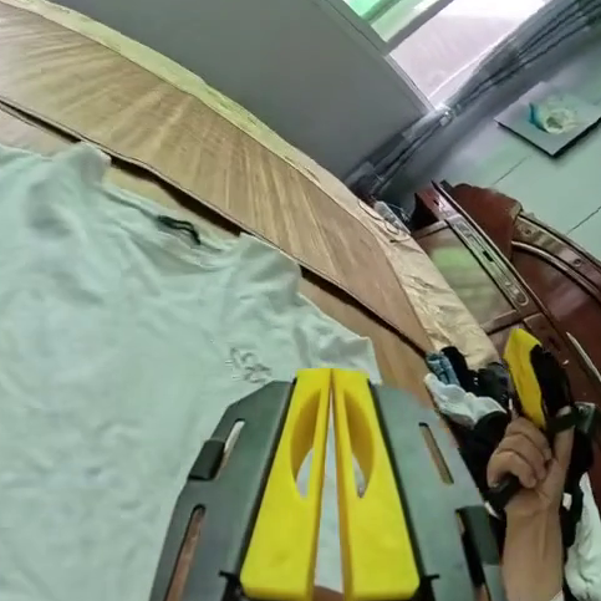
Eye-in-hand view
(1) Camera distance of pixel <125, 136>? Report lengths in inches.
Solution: about 26.2in
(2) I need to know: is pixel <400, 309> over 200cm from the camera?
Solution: no
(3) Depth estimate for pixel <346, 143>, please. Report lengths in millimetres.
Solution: about 3009mm
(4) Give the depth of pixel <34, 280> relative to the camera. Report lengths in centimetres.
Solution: about 32.0cm
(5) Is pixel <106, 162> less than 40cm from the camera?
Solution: no
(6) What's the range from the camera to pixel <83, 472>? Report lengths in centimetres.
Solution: about 23.4cm
